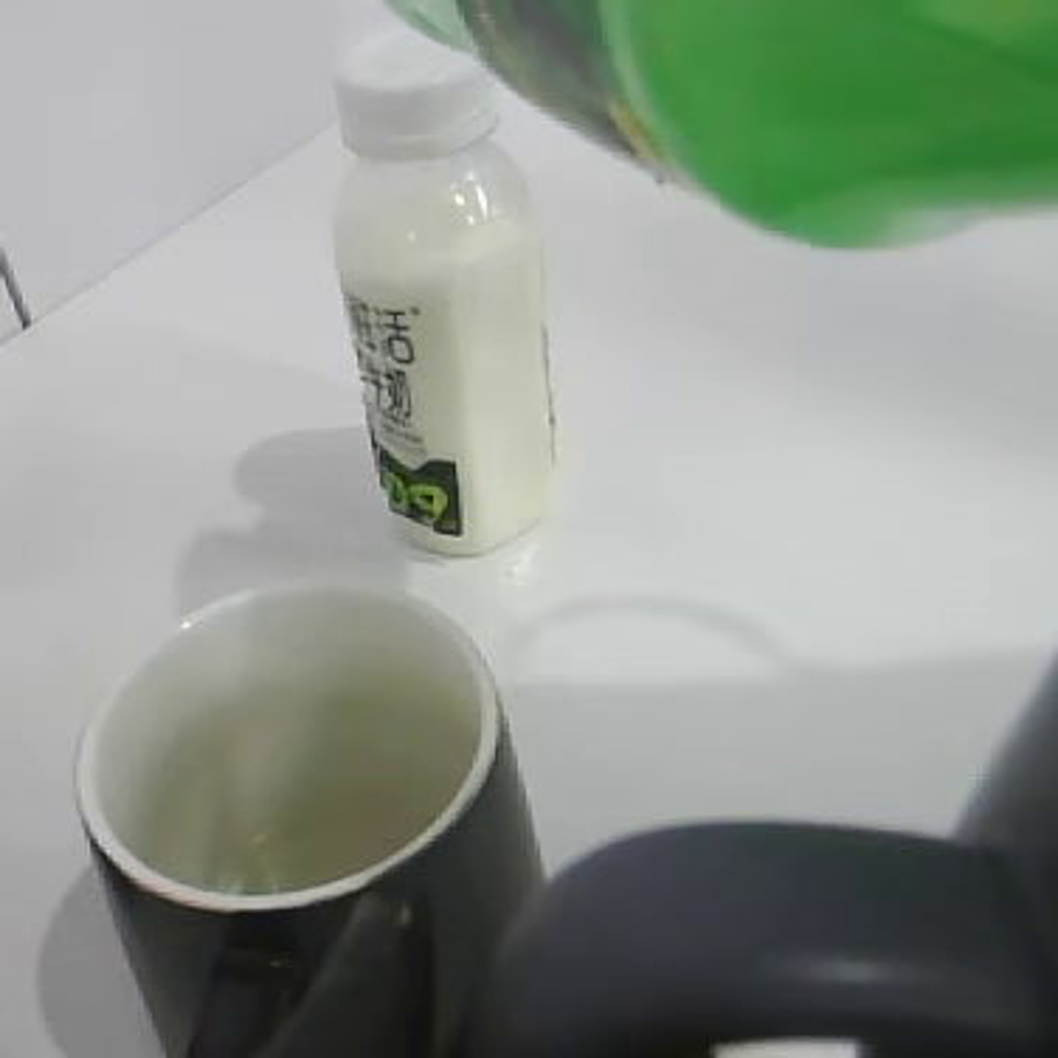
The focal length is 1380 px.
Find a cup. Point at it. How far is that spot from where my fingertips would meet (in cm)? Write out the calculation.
Where the fingertips would meet: at (482, 1037), depth ~ 12.0 cm
Cup: at (302, 761), depth ~ 30.9 cm
Forward = object depth - fingertip depth = 30.9 - 12.0 = 18.9 cm
Right of the fingertips ~ -3.6 cm
Down from the fingertips ~ -0.6 cm
Total distance = sqrt(forward**2 + right**2 + down**2) = sqrt(18.9**2 + (-3.6)**2 + (-0.6)**2) = 19.2 cm
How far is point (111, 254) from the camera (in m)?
0.534
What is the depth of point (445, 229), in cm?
33.1
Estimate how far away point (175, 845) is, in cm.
28.5
